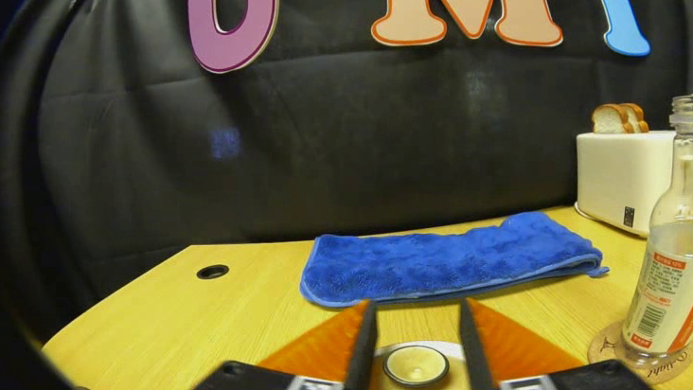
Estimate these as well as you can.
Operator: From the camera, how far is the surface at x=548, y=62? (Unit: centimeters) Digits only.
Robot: 38
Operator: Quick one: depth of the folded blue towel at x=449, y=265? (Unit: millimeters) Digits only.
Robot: 276
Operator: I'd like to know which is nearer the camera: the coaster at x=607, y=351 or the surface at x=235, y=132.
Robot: coaster at x=607, y=351
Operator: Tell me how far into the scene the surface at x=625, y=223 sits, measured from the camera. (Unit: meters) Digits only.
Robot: 0.29
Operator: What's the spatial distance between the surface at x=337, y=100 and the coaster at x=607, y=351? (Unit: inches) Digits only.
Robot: 19
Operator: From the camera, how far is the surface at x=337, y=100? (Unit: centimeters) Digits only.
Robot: 44
